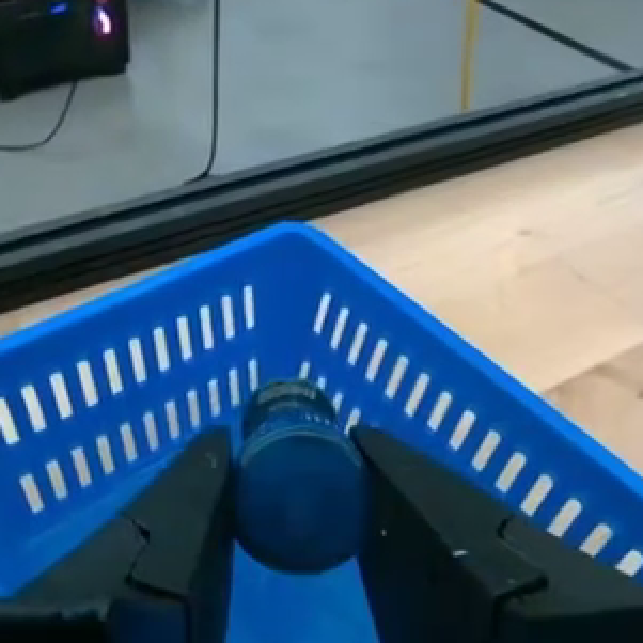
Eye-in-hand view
**Question:** depth from camera for the blue basket
(Unit: centimeters) Round it. Reply in plain English.
**Answer:** Depth: 19 cm.

**Question:** Is the blue can more than 0.68 cm wide, edge to edge? Reply YES or NO.
**Answer:** YES.

